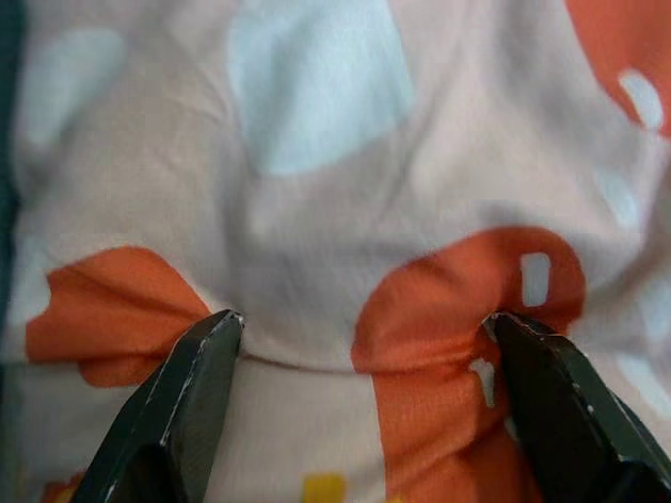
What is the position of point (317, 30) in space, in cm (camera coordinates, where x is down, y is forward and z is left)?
(-4.7, 9.2, 0.4)

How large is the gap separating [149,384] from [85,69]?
3.00 inches

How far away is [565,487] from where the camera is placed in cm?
7.8

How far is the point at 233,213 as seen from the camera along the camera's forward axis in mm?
96

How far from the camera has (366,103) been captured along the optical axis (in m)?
0.094

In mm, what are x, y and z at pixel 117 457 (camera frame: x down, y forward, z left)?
(31, 64, 32)

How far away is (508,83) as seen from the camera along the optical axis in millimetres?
98

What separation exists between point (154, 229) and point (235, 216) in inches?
0.73

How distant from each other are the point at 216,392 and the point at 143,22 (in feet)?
0.278

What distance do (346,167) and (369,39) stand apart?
2.7 cm

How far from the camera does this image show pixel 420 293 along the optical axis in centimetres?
9.9

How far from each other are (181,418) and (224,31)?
3.17 inches

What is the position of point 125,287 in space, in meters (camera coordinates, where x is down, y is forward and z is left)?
(0.008, 0.097, 0.047)

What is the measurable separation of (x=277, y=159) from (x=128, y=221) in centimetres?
3.6

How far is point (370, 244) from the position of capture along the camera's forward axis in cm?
9.8

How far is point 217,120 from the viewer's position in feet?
0.323

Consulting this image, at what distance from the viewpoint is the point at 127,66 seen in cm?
10.2

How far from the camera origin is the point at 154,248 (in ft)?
0.322
